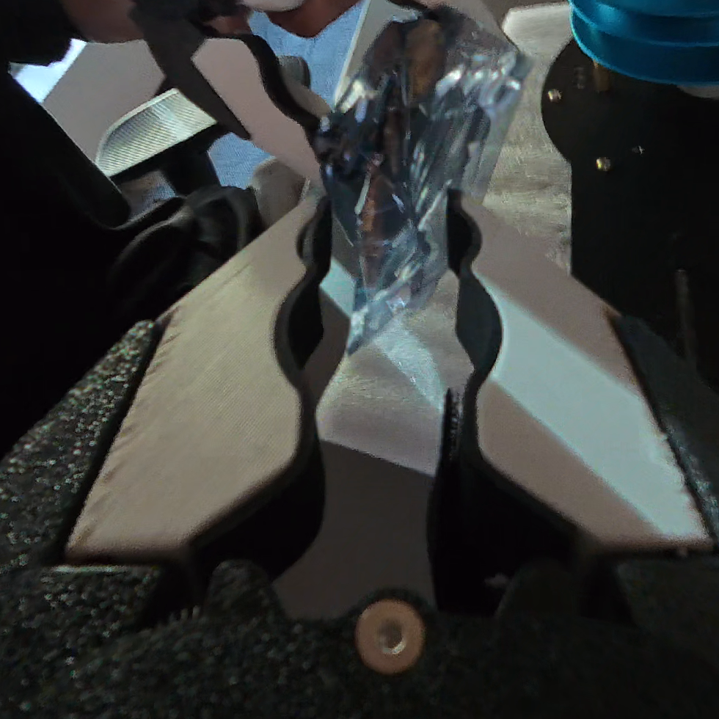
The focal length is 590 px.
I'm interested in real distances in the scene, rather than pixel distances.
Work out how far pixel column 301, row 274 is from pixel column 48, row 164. Roughly 0.360 meters in a straight line.
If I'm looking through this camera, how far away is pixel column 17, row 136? The camera is 0.356 meters from pixel column 17, row 136.
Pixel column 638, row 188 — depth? Close to 0.224 meters.
